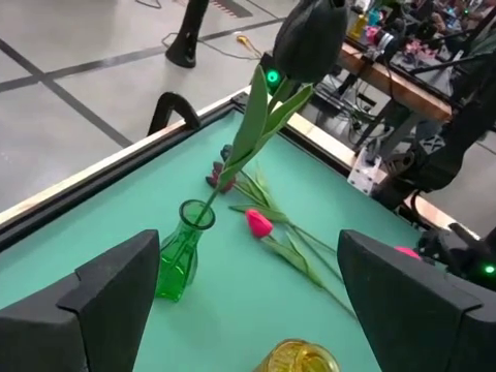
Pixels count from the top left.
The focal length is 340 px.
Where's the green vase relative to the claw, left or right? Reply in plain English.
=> I'd say left.
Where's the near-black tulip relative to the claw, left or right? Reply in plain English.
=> I'd say right.
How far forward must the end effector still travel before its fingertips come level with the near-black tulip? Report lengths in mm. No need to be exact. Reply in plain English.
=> 78 mm ahead.
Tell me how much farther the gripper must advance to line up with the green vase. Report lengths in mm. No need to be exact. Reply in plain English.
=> 217 mm more.
